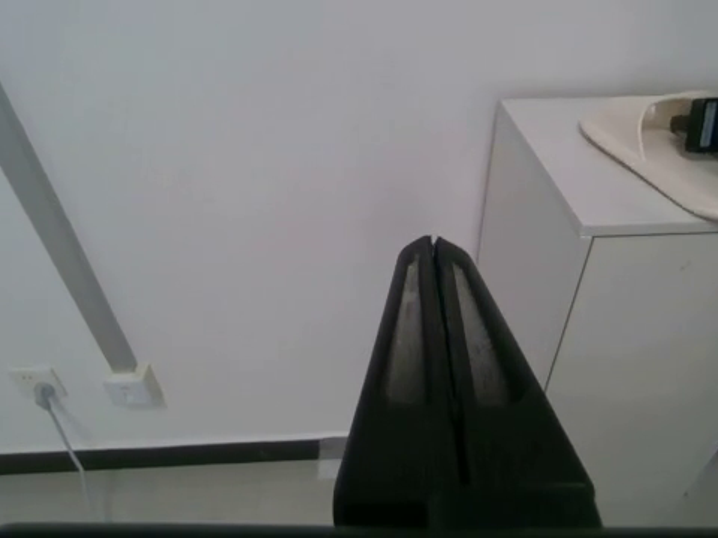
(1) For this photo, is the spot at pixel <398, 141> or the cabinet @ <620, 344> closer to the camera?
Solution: The cabinet @ <620, 344>.
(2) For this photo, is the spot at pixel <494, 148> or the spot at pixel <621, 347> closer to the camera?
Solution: The spot at pixel <621, 347>.
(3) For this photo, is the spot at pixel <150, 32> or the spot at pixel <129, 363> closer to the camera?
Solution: The spot at pixel <150, 32>.
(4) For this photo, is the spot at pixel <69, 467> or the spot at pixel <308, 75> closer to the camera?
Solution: The spot at pixel <308, 75>.
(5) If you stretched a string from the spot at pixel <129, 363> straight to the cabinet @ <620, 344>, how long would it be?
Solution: Around 72.9 cm.
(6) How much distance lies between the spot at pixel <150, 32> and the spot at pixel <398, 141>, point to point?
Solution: Around 28.4 cm.
